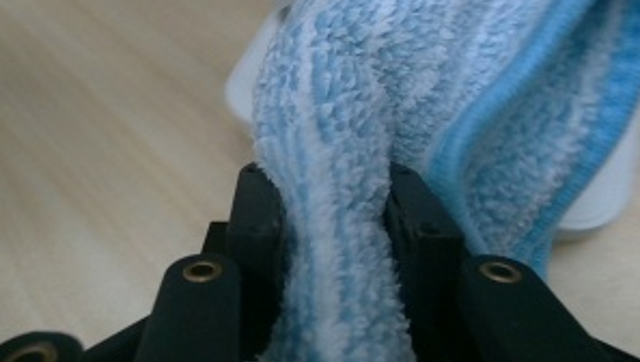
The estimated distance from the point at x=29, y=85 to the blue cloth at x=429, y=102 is eighteen centimetres.
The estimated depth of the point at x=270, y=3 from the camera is twenty centimetres.
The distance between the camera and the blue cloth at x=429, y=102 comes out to ten centimetres.
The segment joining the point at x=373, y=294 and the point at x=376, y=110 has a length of three centimetres.
